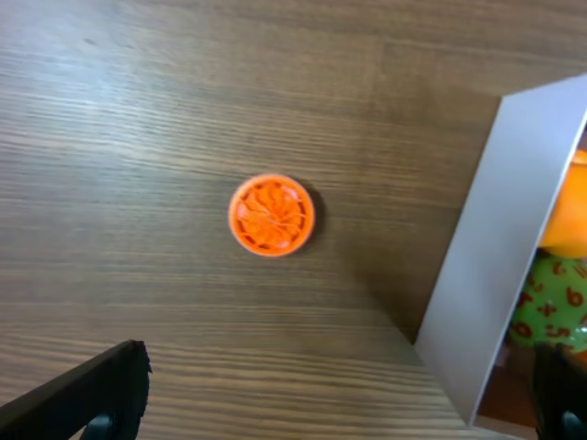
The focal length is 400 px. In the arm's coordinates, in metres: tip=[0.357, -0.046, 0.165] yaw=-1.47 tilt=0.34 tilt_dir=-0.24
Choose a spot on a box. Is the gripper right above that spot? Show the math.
Box: pixel (466, 353)
Spot straight below the gripper: (309, 233)
Error right in the image ≈ 0.086 m
Error up in the image ≈ -0.057 m
Image right, in the arm's axes = (cos(yaw), sin(yaw)) = (cos(-1.47), sin(-1.47)) = (0.101, -0.995)
Image up, in the arm's axes = (-sin(yaw), cos(yaw)) = (0.995, 0.101)
Move = error right × image right + error up × image up = 0.086 × (0.101, -0.995) + (-0.057) × (0.995, 0.101) = (-0.048, -0.091) m
New position = tip + move = (0.357, -0.046) + (-0.048, -0.091) = (0.309, -0.137) m
Distance to move = √((-0.048)² + (-0.091)²) = 0.103 m
Lined up (within 0.02 m)? 0.103 ≥ 0.02, so no
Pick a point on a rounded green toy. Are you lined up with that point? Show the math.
Rounded green toy: pixel (561, 313)
Spot straight below the gripper: (309, 233)
Error right in the image ≈ 0.146 m
Error up in the image ≈ -0.038 m
Image right, in the arm's axes = (cos(yaw), sin(yaw)) = (cos(-1.47), sin(-1.47)) = (0.101, -0.995)
Image up, in the arm's axes = (-sin(yaw), cos(yaw)) = (0.995, 0.101)
Move = error right × image right + error up × image up = 0.146 × (0.101, -0.995) + (-0.038) × (0.995, 0.101) = (-0.023, -0.149) m
New position = tip + move = (0.357, -0.046) + (-0.023, -0.149) = (0.334, -0.195) m
Distance to move = √((-0.023)² + (-0.149)²) = 0.151 m
Lined up (within 0.02 m)? 0.151 ≥ 0.02, so no
